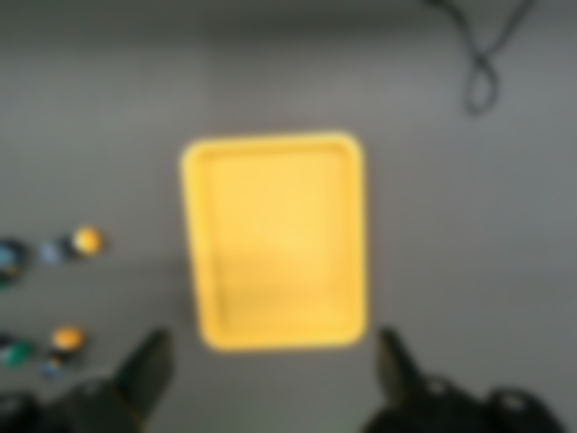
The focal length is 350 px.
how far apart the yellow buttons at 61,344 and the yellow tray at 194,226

306 millimeters

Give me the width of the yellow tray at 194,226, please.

264 millimeters

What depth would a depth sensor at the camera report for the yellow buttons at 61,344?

571 millimeters

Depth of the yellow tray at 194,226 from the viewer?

528 millimeters

